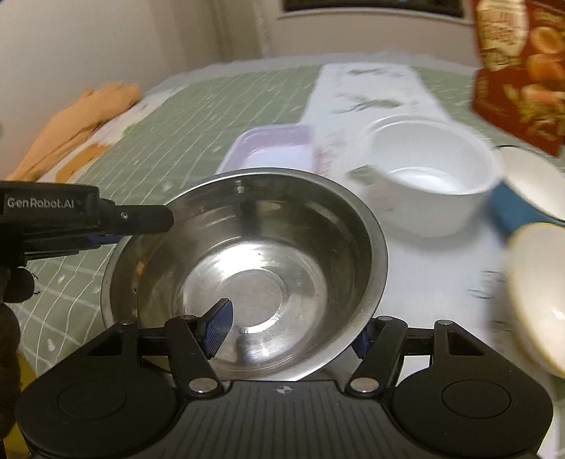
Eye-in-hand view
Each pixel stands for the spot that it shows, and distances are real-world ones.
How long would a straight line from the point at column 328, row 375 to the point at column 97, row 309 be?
257 mm.
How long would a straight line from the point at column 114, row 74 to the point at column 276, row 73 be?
964 mm.
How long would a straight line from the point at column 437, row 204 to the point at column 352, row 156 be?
201 mm.
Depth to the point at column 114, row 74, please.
1091 mm.
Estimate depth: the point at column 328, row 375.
162 mm.
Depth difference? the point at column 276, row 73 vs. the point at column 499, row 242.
601 mm.
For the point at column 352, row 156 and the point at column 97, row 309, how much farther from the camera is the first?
130 mm.
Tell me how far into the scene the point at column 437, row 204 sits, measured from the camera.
200 mm.
